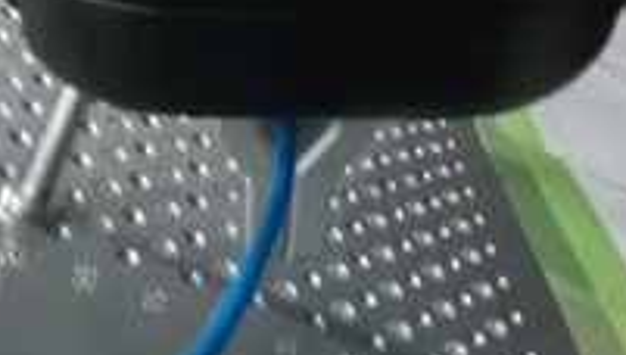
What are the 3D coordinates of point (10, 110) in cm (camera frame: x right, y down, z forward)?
(-9.6, -2.1, 29.5)

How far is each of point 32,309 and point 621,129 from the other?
0.450 meters

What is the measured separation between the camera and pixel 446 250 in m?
0.355

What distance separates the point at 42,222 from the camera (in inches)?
10.16

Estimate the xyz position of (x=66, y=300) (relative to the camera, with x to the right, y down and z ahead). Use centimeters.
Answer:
(-6.3, 3.2, 23.9)

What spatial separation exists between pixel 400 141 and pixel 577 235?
8.6 cm

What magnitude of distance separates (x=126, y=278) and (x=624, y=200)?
307mm

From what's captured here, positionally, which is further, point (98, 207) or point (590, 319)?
point (590, 319)

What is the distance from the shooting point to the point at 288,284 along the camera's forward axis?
0.291m

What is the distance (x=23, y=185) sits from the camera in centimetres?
25.8

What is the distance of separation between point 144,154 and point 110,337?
0.091 meters

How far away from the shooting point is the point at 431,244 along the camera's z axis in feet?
1.162

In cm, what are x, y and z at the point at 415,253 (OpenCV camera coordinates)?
(3.6, 2.7, 34.2)

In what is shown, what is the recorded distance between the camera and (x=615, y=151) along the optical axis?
0.545 meters

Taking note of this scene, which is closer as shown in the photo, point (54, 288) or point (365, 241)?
point (54, 288)

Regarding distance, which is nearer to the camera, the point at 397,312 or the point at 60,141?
the point at 60,141

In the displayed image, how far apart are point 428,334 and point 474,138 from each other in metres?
0.174

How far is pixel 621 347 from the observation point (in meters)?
0.358

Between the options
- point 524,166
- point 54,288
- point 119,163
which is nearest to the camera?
point 54,288

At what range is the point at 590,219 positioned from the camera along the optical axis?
443 mm

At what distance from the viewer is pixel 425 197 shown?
38.3 cm

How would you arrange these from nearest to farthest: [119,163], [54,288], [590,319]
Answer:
[54,288]
[119,163]
[590,319]

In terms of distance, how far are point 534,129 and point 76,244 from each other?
31.3 centimetres
